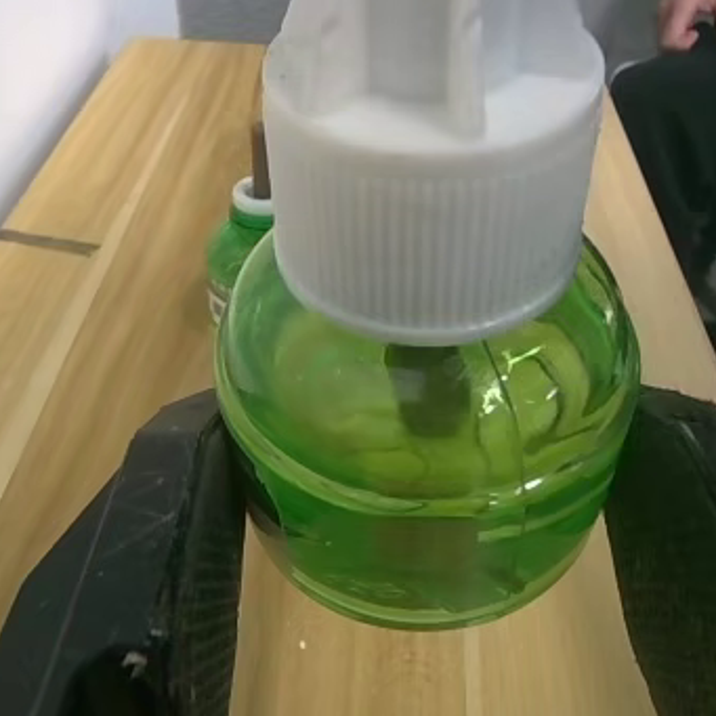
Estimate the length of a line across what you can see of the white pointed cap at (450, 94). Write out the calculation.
Physical size ≈ 2.4 cm
Opposite edges: (265, 94), (599, 94)
Apparent size = 599 − 265 = 334 px
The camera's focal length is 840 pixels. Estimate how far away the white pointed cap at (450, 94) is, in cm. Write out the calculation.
Depth = focal length × physical size / apparent size = 840 × 2.4 / 334 = 6.0 cm
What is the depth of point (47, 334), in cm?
29.7
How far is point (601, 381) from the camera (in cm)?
7.6
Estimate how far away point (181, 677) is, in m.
0.062
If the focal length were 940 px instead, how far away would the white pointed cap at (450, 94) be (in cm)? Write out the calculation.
Depth = focal length × physical size / apparent size = 940 × 2.4 / 334 = 6.8 cm
